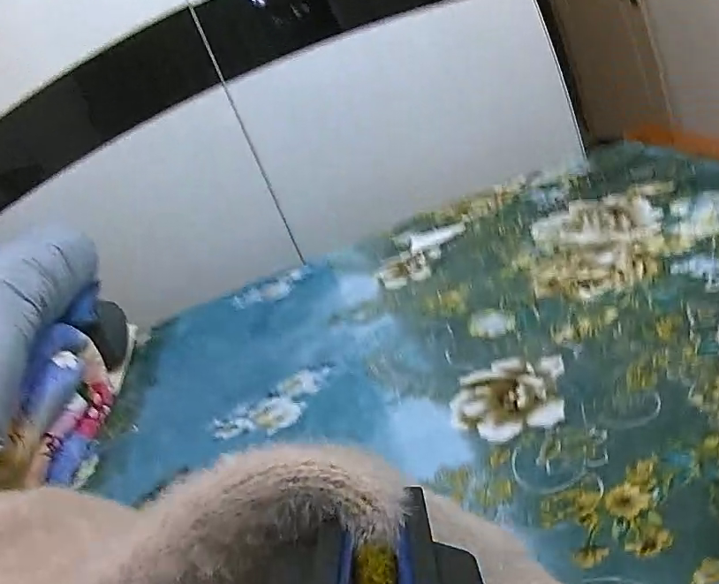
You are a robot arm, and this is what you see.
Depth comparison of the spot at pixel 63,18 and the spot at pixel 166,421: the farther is the spot at pixel 63,18.
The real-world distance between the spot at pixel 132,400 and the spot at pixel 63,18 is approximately 4.2 feet.
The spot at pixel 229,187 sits 5.5 feet from the camera.
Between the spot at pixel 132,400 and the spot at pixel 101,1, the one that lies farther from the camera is the spot at pixel 101,1.
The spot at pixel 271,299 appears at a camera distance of 4.4 feet.
